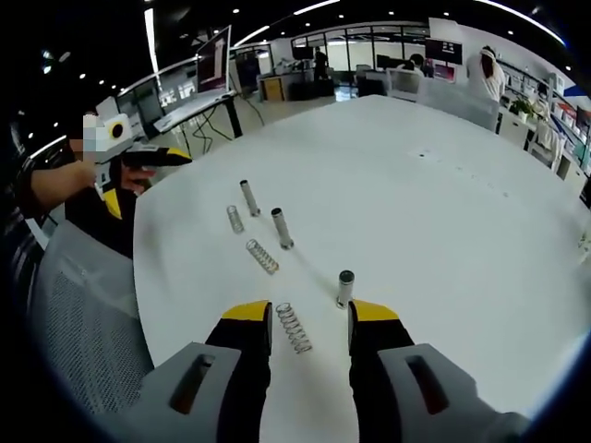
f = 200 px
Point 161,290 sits 21 centimeters from the camera.
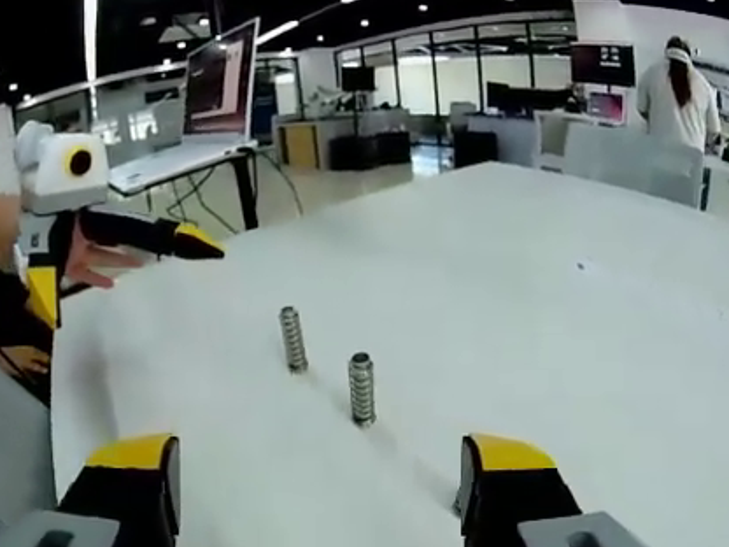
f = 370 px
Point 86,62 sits 369 centimeters from the camera.
